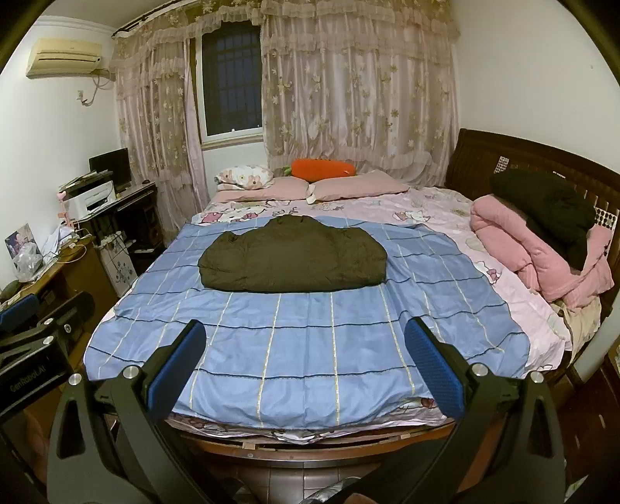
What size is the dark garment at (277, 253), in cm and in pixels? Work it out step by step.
Physical size ≈ 62.8 cm
Edge pixels: (201, 255), (385, 251)
Size in the image = sqrt((385 - 201)^2 + (255 - 251)^2) = 184 px
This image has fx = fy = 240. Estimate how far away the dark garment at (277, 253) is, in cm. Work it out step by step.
Depth = focal length * physical size / size in the image = 240 * 62.8 / 184 = 81.9 cm
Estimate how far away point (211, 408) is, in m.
0.395
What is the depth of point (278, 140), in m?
1.738
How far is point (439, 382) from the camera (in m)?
0.074
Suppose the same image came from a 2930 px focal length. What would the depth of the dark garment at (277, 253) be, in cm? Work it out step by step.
Depth = focal length * physical size / size in the image = 2930 * 62.8 / 184 = 1000.0 cm
